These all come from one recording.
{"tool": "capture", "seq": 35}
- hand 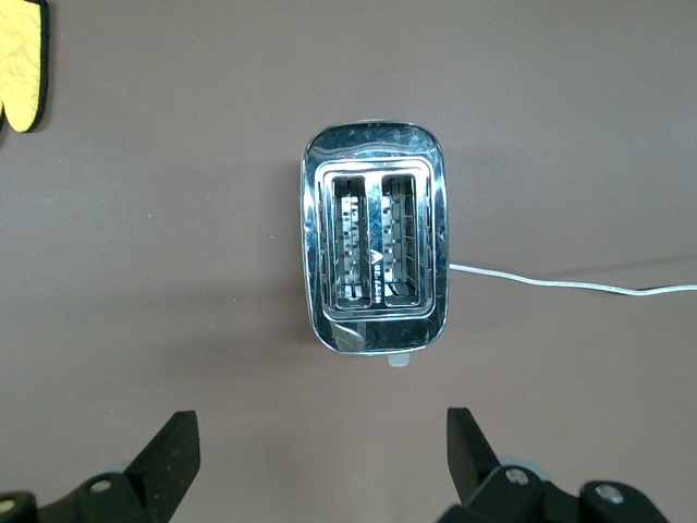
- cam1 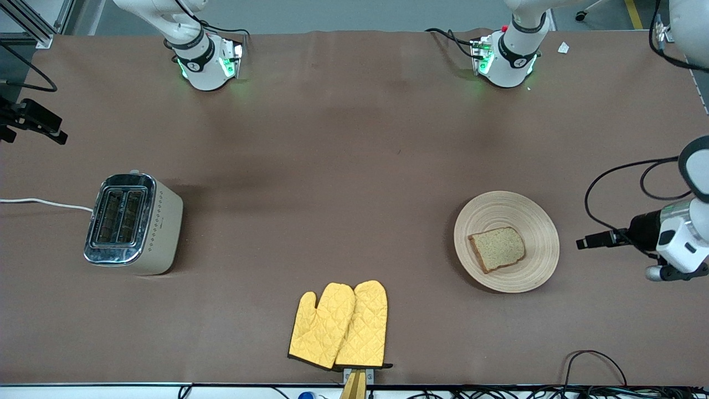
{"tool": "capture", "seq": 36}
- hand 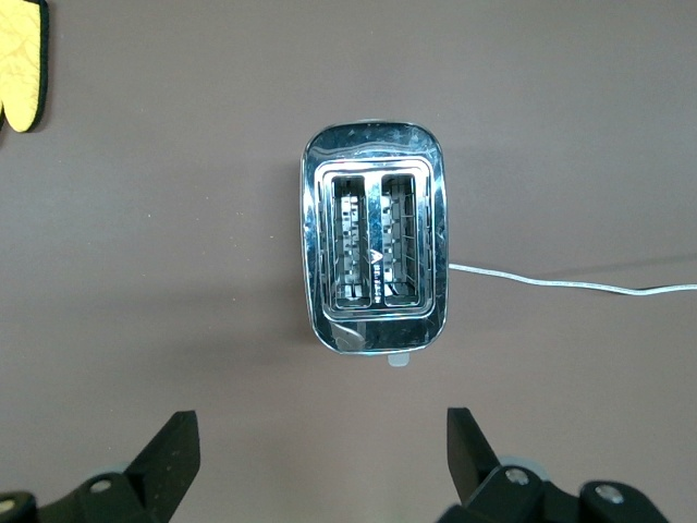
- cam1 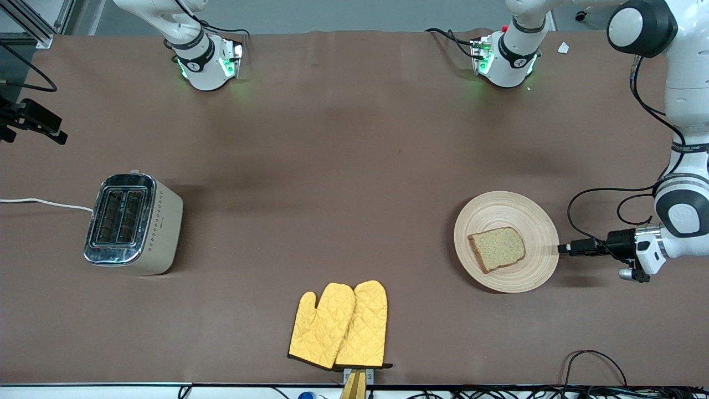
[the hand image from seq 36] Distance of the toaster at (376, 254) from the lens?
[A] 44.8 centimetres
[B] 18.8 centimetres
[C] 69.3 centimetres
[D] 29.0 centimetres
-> A
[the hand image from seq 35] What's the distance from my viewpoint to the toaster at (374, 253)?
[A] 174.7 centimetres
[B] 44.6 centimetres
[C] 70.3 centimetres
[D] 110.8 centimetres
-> B
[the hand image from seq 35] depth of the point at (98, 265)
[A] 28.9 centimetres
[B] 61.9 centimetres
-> B
